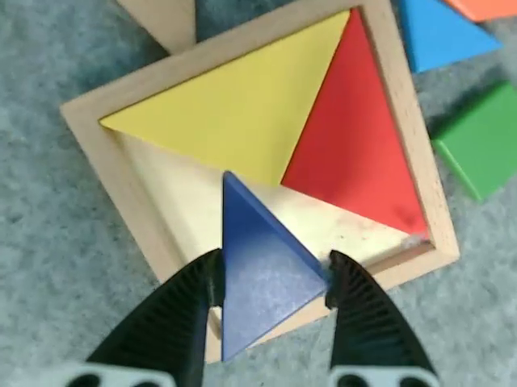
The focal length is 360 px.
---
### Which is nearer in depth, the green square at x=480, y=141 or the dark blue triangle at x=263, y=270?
the dark blue triangle

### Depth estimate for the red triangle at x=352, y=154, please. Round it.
14 cm

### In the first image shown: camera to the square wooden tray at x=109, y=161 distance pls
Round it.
13 cm

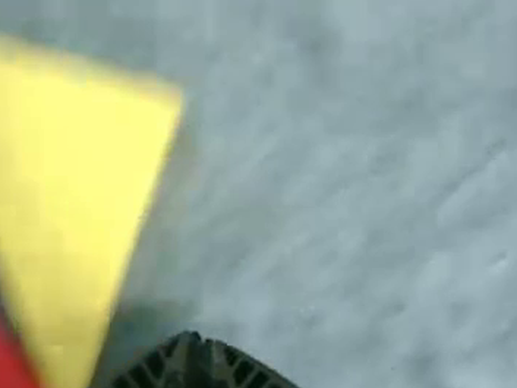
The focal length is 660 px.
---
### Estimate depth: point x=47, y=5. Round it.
16 cm

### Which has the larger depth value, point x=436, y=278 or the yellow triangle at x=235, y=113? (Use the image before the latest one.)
point x=436, y=278

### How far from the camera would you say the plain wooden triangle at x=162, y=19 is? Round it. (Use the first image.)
13 cm

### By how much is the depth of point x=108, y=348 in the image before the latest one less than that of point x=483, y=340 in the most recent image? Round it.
6 cm

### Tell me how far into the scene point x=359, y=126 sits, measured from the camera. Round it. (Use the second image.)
15 cm

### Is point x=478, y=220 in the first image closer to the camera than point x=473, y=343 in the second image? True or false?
false

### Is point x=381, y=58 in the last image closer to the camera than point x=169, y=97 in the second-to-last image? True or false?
false

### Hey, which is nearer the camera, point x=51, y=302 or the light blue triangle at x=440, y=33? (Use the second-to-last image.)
the light blue triangle at x=440, y=33

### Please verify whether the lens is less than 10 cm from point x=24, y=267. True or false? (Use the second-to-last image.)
false

